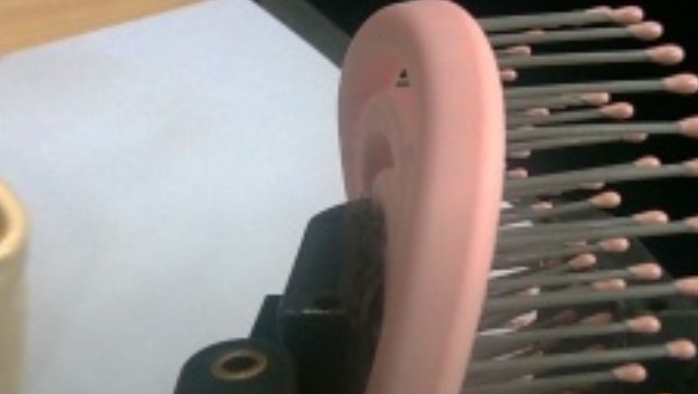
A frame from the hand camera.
Tell me the distance between the camera and the spot at pixel (293,91). [meters]
Answer:
~0.478 meters
Camera-to-hairbrush seen at (432,283) range, in meters?
Answer:
~0.059 meters
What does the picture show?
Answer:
A pink hairbrush with grey, pink-tipped bristles is up close against a black gripper part, with a pale surface behind it.
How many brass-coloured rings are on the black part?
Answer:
There is one brass-coloured ring on the black part.
Distance, the hairbrush seen at (432,283) to the spot at pixel (283,38), in meters?
Answer:
~0.478 meters
dist the spot at pixel (302,72) to the spot at pixel (88,321), in meters?
Answer:
~0.253 meters
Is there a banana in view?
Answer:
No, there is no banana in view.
